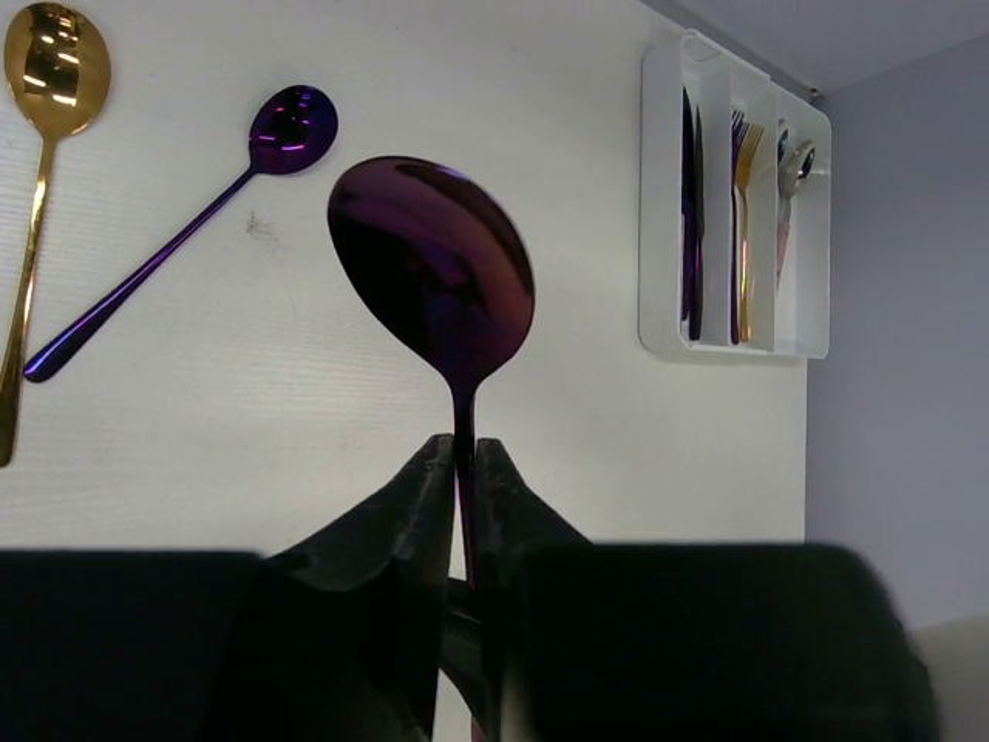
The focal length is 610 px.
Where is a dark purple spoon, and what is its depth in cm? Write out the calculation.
Location: (294, 130)
Endpoints: (43, 381), (327, 96)
Span in the image = √((327 - 43)² + (381 - 96)²) = 402 px
Real span ≈ 20.4 cm
Depth = focal length × real span / span in the image = 610 × 20.4 / 402 = 31.0 cm
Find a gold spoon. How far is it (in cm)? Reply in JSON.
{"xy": [56, 57], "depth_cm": 26.3}
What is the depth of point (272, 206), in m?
0.34
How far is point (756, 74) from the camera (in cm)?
57.0
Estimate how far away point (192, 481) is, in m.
0.32
